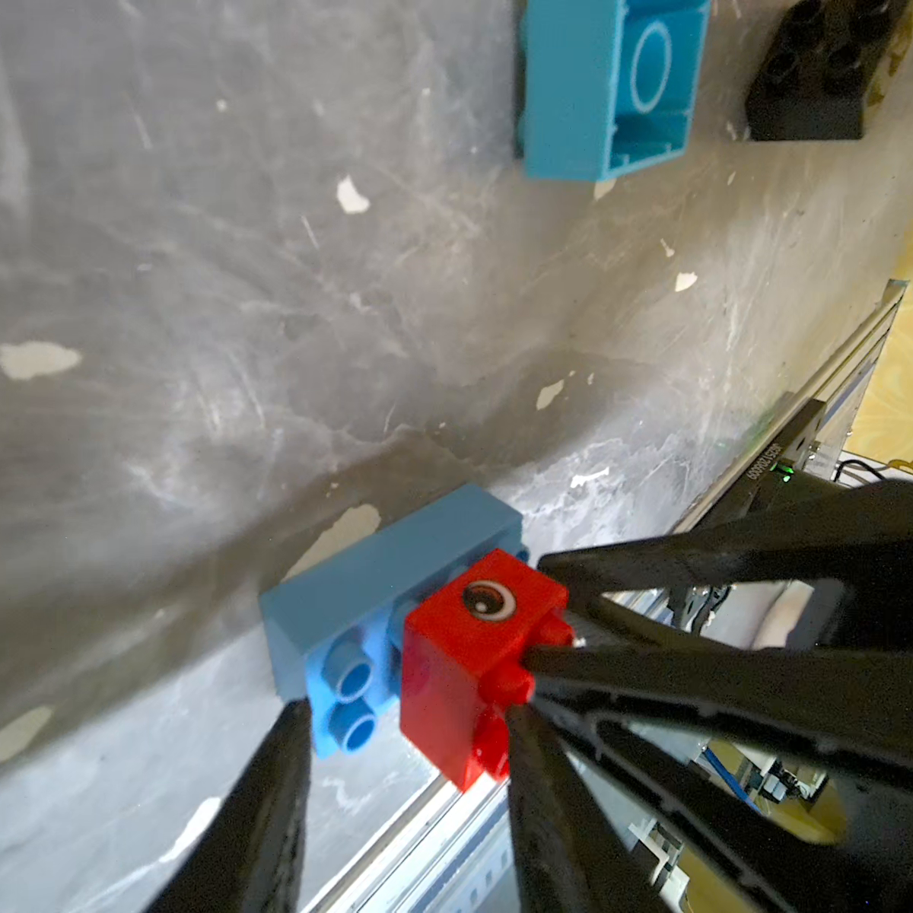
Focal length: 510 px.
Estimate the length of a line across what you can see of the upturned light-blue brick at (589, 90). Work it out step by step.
Physical span: about 3.7 cm
Edge pixels: (522, 89), (696, 92)
Span in the image = sqrt((696 - 522)^2 + (92 - 89)^2) = 174 px
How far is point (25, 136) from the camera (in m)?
0.06
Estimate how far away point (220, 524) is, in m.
0.10
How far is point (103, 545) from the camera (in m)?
0.08
